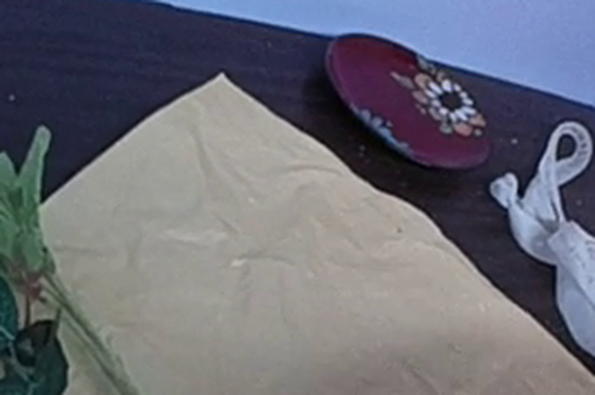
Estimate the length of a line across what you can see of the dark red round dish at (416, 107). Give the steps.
Real size ≈ 15.6 cm
Edges: (330, 44), (485, 160)
Size in pixels = √((485 - 330)² + (160 - 44)²) = 194 px
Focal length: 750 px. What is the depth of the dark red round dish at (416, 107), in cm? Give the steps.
Depth = focal length · real size / size in pixels = 750 · 15.6 / 194 = 60.3 cm
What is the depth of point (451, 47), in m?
0.672
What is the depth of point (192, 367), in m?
0.371
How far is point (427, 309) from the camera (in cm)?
45.3
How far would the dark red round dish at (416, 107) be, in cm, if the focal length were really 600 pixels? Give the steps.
Depth = focal length · real size / size in pixels = 600 · 15.6 / 194 = 48.2 cm
